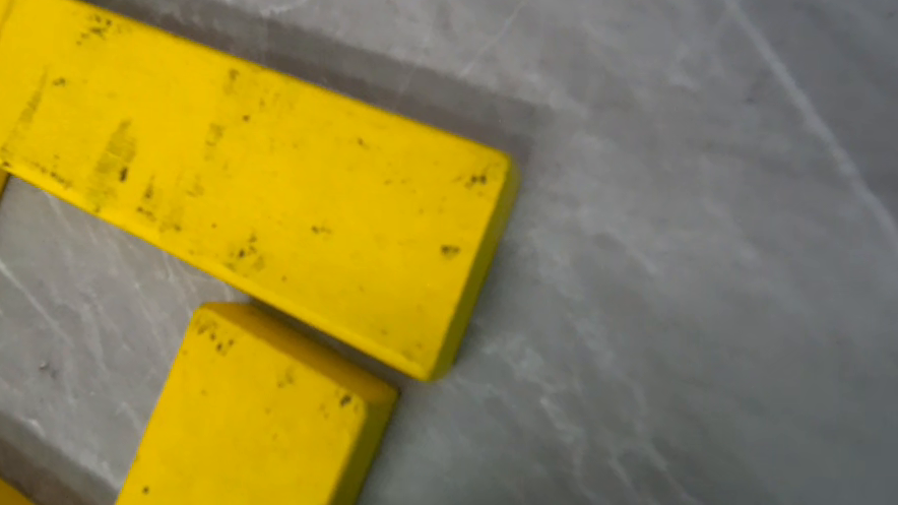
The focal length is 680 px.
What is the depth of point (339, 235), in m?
0.094
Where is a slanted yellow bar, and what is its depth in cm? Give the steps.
Pixel: (340, 208)
Endpoints: (199, 267), (274, 72)
Size in the image = √((274 - 199)² + (267 - 72)²) = 209 px
Actual size ≈ 2.9 cm
Depth = focal length × actual size / size in the image = 680 × 2.9 / 209 = 9.4 cm
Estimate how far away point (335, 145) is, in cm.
9.6
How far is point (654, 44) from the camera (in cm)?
9.8
